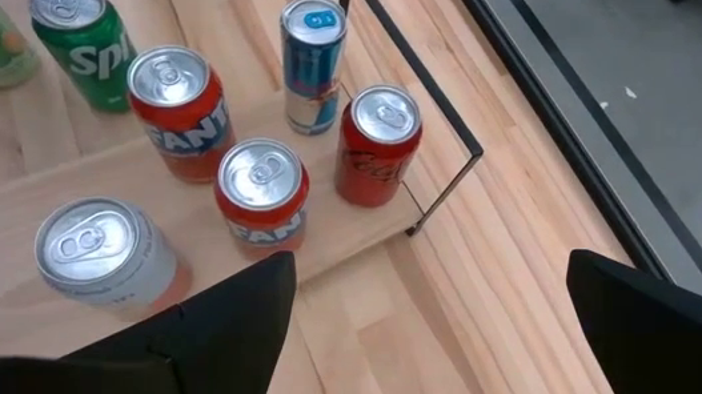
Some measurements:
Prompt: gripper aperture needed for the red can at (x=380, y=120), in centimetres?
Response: 6.1 centimetres

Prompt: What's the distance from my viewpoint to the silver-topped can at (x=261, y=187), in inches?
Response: 11.5 inches

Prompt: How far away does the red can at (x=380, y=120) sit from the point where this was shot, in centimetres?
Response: 33.1 centimetres

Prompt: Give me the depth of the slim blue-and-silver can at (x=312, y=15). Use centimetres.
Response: 34.6 centimetres

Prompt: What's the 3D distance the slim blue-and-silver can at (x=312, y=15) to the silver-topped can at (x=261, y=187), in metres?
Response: 0.151 metres

